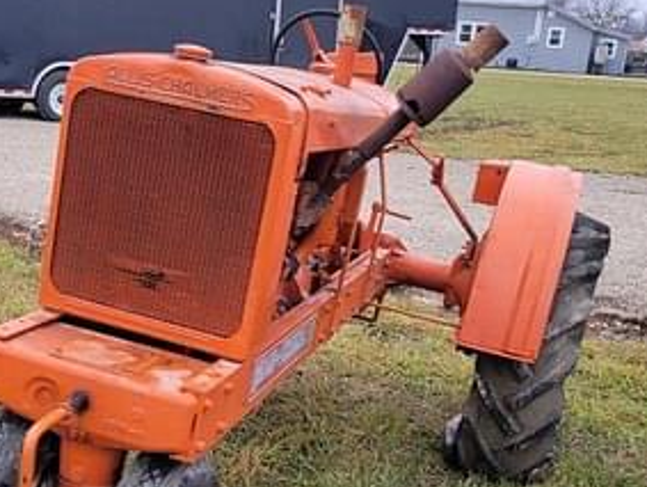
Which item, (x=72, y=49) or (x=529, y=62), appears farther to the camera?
(x=529, y=62)

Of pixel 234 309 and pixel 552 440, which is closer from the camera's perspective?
pixel 234 309

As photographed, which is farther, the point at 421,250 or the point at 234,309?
the point at 421,250

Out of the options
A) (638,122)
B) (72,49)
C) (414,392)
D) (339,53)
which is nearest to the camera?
(339,53)

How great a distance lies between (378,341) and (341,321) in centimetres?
182

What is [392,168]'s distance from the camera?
12.3 metres

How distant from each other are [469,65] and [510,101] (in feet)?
76.8

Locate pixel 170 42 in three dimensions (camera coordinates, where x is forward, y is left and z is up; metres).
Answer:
(13.62, 2.03, 2.64)

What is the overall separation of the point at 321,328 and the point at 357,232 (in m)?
0.74

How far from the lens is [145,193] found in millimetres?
2363

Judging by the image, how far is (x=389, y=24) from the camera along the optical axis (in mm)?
14615

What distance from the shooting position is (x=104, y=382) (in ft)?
6.74

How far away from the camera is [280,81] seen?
2.61 m

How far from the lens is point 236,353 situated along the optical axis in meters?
2.32

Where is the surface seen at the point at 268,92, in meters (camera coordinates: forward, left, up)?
(2.33, 0.13, 0.33)

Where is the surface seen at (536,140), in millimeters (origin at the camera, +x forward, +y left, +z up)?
(16267, -3140, 1512)

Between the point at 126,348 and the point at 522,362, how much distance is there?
1.47m

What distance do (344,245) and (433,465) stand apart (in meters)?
0.85

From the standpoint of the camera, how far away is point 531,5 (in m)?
69.3

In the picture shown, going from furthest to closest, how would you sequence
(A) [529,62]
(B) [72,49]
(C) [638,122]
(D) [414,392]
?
(A) [529,62]
(C) [638,122]
(B) [72,49]
(D) [414,392]

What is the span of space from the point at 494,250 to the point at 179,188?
4.60 feet

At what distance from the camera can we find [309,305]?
2.89m

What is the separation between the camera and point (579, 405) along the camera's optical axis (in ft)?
14.7
